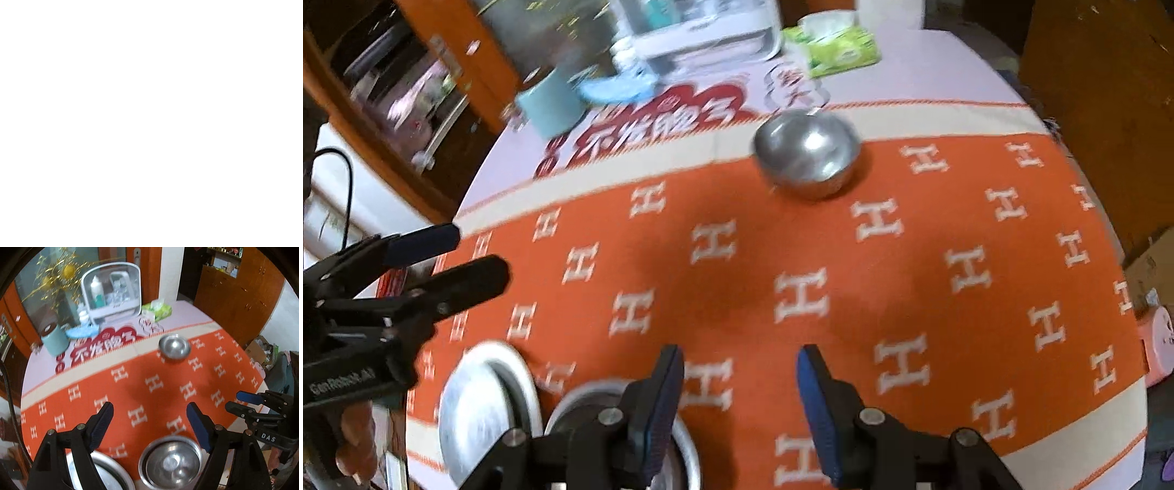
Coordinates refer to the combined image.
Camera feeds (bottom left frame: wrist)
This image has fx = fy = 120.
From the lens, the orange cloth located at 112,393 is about 33.5 centimeters away.
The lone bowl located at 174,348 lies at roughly 39.2 centimeters from the camera.
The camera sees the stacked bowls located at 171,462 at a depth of 22.1 centimeters.
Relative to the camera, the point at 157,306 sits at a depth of 49.9 centimeters.
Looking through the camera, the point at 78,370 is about 37.2 centimeters away.
